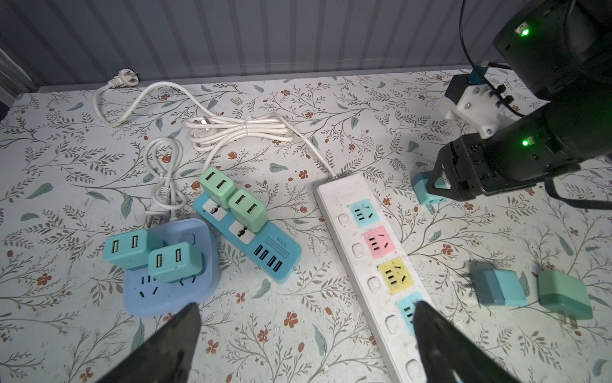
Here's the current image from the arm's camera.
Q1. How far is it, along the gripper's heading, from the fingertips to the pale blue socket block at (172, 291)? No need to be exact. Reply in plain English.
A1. 111 millimeters.

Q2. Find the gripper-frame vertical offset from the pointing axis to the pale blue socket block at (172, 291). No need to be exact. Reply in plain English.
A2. Shift 116 millimeters down.

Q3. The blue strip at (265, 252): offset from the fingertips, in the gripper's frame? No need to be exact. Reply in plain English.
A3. It's 50 millimeters to the left, 100 millimeters down and 151 millimeters forward in the gripper's frame.

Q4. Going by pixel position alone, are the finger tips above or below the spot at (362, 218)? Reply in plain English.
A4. In the camera image, the finger tips are below the spot at (362, 218).

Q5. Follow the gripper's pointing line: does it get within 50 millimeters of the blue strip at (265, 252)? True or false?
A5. False.

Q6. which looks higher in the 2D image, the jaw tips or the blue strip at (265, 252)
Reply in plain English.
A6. The blue strip at (265, 252) is higher in the 2D image.

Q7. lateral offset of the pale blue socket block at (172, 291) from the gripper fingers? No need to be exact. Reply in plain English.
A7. 150 millimeters to the left, roughly.

